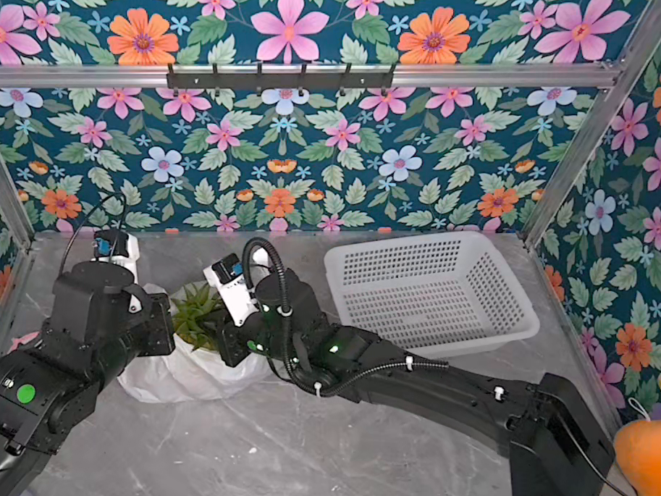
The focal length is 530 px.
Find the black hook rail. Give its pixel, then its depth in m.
(349, 79), 0.931 m
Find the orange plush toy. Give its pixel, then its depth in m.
(659, 461), 0.822 m
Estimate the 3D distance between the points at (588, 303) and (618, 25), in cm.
51.6
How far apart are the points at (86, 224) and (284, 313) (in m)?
0.782
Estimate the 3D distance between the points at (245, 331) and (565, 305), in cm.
81.9
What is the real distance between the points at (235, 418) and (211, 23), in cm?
68.1
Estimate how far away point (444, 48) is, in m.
0.928
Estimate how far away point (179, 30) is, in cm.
89.5
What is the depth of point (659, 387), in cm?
90.5
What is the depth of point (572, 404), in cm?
48.9
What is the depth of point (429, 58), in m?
0.941
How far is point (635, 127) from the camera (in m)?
0.943
